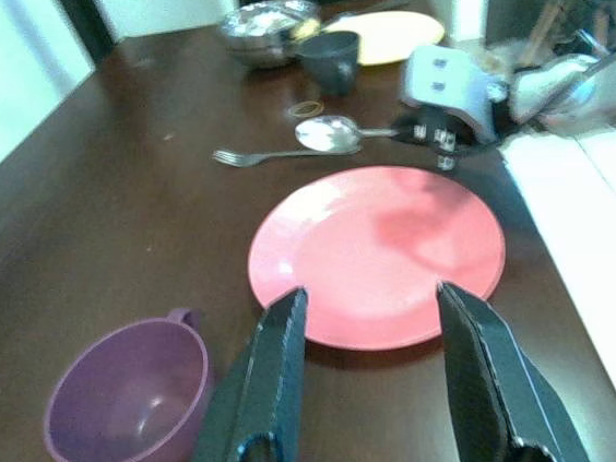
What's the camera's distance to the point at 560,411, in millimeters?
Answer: 68
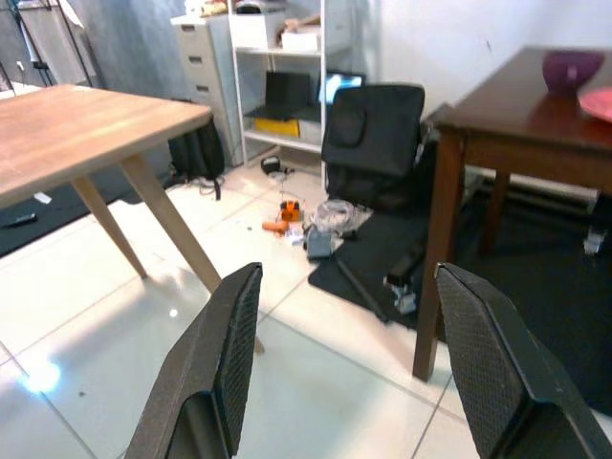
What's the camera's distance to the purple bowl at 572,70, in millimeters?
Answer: 630
